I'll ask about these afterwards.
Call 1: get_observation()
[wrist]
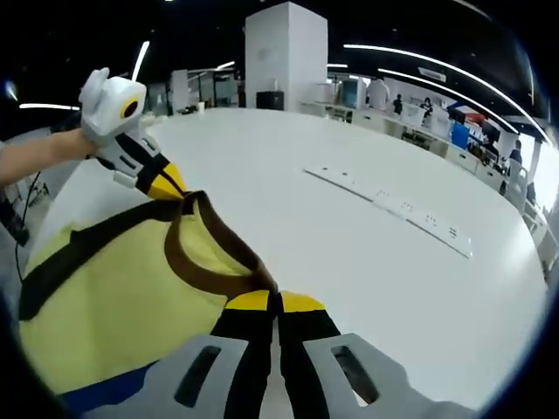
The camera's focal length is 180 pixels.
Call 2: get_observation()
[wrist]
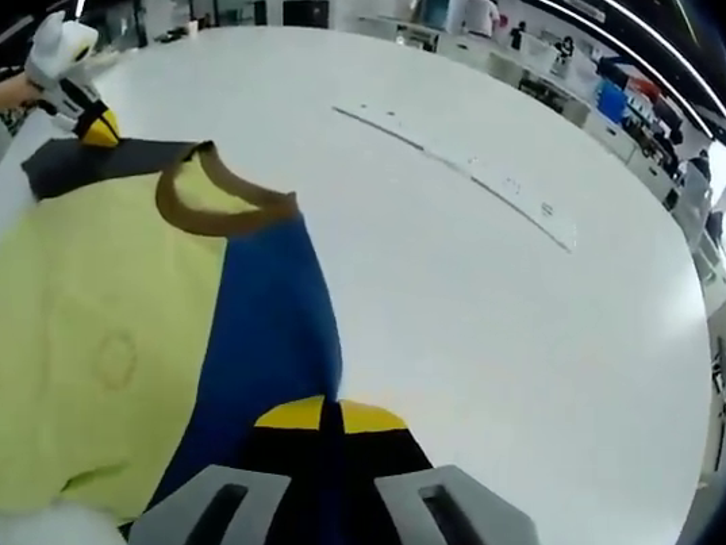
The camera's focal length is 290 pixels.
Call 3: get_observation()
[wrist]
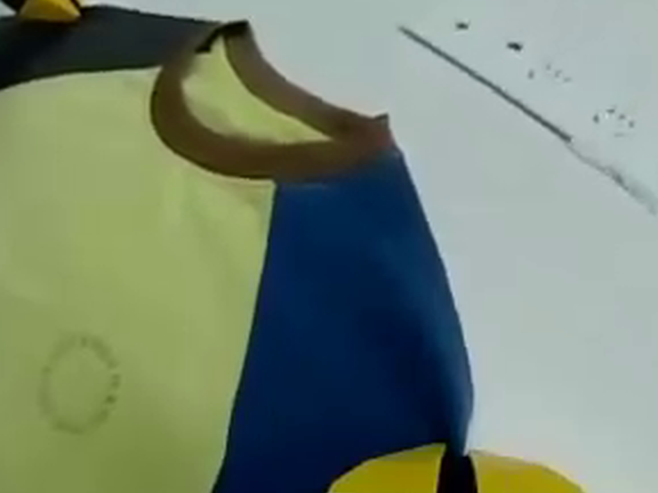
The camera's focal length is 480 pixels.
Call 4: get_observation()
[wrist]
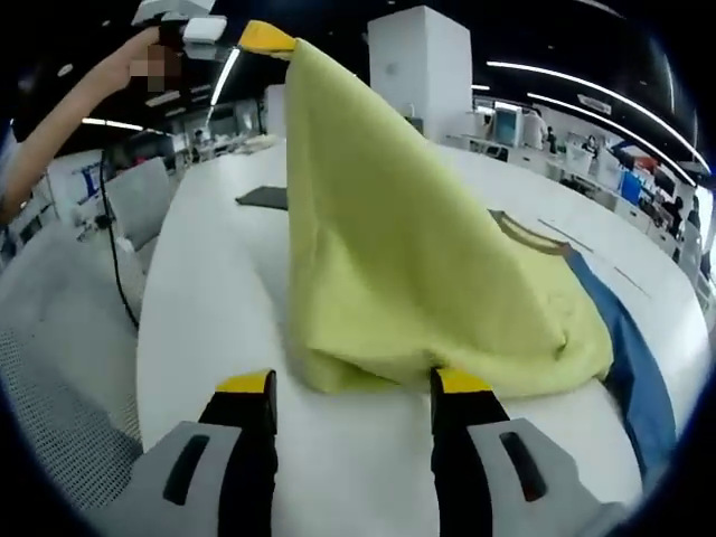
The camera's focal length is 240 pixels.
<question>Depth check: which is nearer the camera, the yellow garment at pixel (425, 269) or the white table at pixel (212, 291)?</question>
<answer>the yellow garment</answer>
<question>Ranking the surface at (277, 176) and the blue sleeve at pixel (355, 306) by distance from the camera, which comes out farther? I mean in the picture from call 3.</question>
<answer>the surface at (277, 176)</answer>
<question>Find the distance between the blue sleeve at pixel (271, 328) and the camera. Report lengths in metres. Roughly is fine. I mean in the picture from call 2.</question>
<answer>0.13 m</answer>
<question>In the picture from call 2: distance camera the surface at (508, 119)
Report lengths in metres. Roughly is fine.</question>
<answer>0.38 m</answer>
